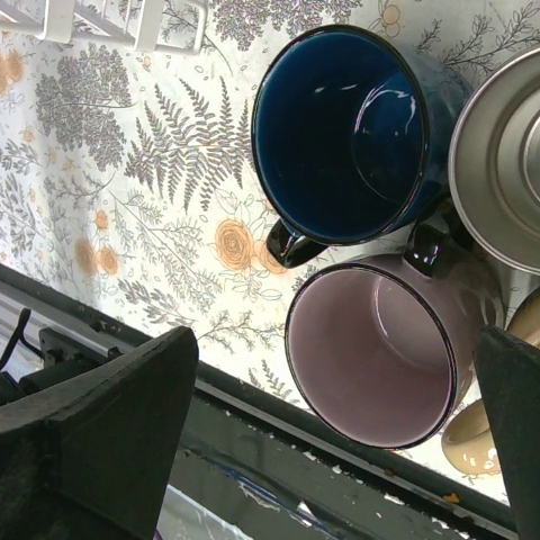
[request] Does the left side of the frame lie nearer to the glossy navy mug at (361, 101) than the right side does?
[reply] no
[request] Which edge of the photo, left or right, is the glossy navy mug farther from?
[reply] left
